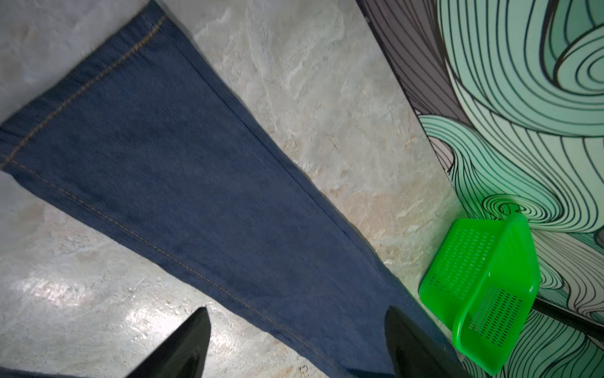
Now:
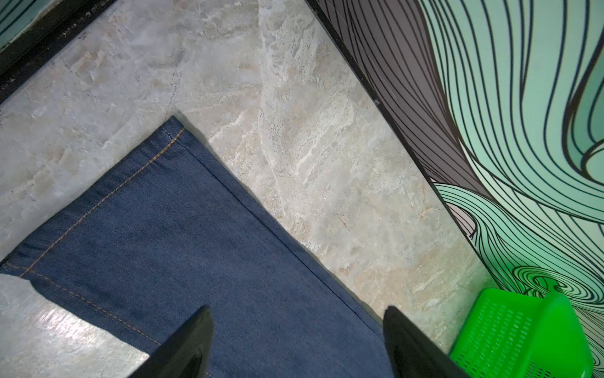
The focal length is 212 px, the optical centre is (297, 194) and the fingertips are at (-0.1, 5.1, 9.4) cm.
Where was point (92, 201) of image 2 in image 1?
[72, 89]
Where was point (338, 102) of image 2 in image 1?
[328, 11]
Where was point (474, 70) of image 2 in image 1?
out of view
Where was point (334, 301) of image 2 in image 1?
[325, 220]
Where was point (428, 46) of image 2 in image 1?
out of view
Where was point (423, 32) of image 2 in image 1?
out of view
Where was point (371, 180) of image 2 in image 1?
[360, 102]
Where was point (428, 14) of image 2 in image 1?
out of view
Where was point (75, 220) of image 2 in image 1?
[54, 108]
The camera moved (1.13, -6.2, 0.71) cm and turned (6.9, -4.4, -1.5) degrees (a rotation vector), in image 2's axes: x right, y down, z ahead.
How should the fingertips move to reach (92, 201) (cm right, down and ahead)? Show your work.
Same point in image 1: (72, 89)
Lens distortion: small, but non-square pixels can throw off triangulation
Depth: about 17.4 cm
Right of the camera = (x - centre x) * depth / focal length = (92 - 297) * 17.4 / 212 = -16.8 cm
Down from the camera = (y - centre y) * depth / focal length = (201 - 194) * 17.4 / 212 = 0.6 cm
Offset = (right, down, depth) - fingertips = (-16.8, 0.6, 17.4) - (-0.1, 5.1, 9.4) = (-16.7, -4.5, 8.0) cm
Between the fingers? no
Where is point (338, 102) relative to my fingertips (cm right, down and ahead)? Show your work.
Same point in image 1: (328, 11)
Lens distortion: small, but non-square pixels can throw off triangulation
Depth: about 25.8 cm
Right of the camera: about 4.9 cm
Down from the camera: about -10.4 cm
Offset = (right, down, depth) - fingertips = (4.9, -10.4, 25.8) - (-0.1, 5.1, 9.4) = (5.0, -15.5, 16.4) cm
Between the fingers? no
